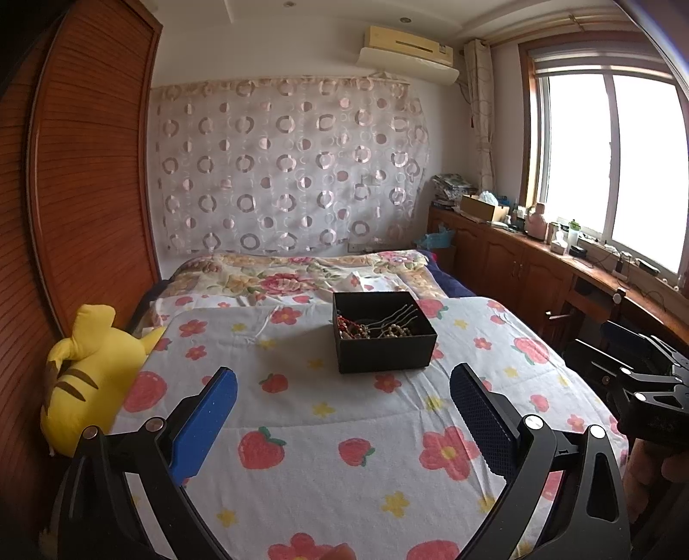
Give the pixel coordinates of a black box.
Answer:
(383, 336)

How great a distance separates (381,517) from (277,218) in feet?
6.895

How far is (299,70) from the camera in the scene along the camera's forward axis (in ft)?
4.947

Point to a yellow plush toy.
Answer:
(92, 370)

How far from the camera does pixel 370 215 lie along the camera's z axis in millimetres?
2174

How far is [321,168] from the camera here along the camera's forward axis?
1924mm

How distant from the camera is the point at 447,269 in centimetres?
199.0

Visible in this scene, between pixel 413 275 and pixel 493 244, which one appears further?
pixel 493 244

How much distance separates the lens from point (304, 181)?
1.944 m

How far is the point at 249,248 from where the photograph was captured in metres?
2.081

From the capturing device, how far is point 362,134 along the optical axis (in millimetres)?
1850

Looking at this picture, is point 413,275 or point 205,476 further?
point 413,275

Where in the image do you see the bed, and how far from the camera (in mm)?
(344, 452), 232 mm

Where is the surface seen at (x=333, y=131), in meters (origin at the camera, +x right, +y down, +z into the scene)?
(-0.084, -1.266, 1.804)

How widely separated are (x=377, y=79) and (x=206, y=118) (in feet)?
4.629

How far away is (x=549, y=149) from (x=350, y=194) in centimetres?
171.9

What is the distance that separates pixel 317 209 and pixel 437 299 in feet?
5.692

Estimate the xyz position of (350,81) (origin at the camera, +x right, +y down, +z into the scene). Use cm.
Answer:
(5.5, -169.5, 162.1)

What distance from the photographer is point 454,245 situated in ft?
6.449

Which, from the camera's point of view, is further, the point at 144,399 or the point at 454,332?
the point at 454,332
